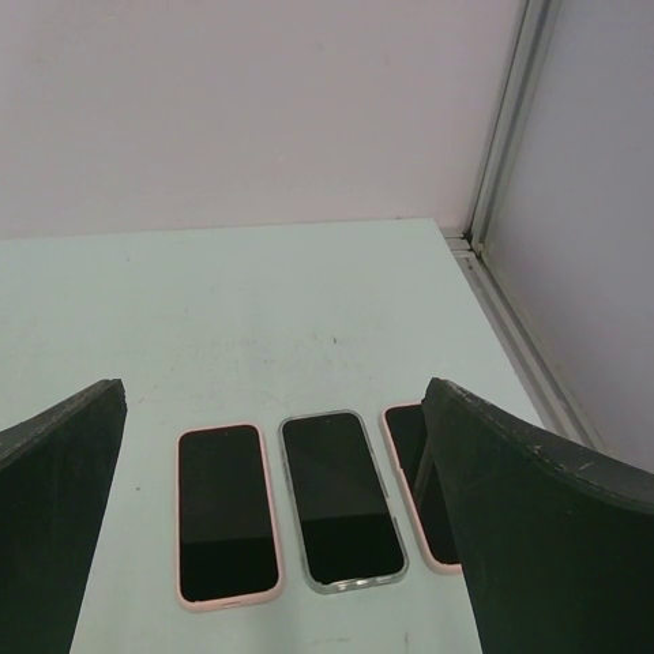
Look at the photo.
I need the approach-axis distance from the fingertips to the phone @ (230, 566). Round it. 3 centimeters.
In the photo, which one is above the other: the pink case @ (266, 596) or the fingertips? The fingertips.
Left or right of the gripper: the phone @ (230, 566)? Left.
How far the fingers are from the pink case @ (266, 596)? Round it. 27 centimeters.
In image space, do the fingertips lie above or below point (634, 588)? Above.
